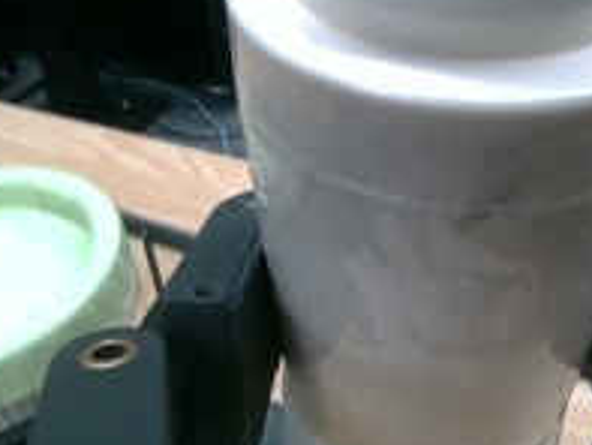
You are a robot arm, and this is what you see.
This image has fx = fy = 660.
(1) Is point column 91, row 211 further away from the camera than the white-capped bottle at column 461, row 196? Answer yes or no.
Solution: Yes
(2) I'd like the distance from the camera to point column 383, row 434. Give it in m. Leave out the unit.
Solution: 0.077
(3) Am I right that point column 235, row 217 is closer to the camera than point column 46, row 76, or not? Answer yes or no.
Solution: Yes
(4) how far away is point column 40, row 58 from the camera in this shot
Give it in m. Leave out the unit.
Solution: 1.443
